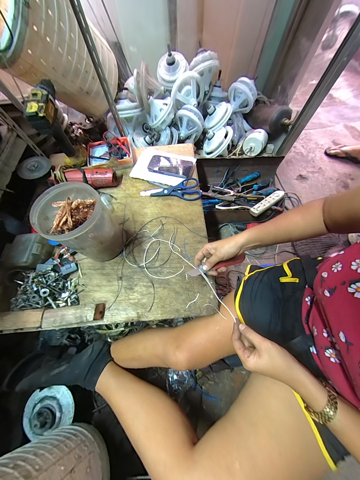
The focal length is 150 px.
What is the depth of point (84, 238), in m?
0.331
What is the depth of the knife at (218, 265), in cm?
38.4
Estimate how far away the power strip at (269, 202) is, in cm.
71.1
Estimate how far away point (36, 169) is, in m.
0.478
